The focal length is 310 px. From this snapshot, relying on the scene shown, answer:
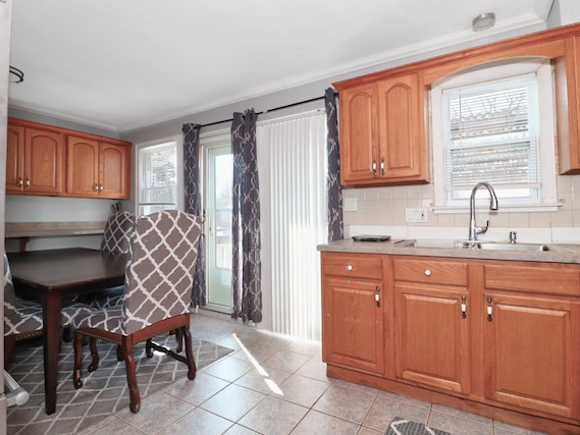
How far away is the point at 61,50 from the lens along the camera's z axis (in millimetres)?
2510

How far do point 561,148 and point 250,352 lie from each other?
269 centimetres

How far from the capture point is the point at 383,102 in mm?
2284

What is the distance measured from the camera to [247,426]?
171cm

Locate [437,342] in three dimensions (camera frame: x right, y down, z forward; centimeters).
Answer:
(86, 73, 182)

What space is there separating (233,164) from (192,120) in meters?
1.03

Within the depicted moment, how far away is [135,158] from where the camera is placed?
4429 mm

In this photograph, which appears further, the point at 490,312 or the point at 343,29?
the point at 343,29

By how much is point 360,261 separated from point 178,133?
117 inches

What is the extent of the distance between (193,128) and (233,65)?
1.13 m

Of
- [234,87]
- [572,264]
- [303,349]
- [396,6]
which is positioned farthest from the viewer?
[234,87]

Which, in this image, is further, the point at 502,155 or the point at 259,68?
the point at 259,68

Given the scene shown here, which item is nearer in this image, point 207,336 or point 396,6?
point 396,6

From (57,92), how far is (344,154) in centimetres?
313

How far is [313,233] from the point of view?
293 cm

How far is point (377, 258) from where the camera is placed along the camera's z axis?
6.54 ft

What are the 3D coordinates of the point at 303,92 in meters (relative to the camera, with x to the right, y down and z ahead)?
(0.13, -1.20, 3.01)

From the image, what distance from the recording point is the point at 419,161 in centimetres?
219

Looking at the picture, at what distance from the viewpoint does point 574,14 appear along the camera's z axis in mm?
1855

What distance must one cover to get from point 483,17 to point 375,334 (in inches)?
87.1

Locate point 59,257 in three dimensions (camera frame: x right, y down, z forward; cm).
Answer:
(-210, 36, 286)

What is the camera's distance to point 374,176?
2327mm

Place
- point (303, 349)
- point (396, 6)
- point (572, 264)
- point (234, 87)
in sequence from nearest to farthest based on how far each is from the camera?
point (572, 264) < point (396, 6) < point (303, 349) < point (234, 87)
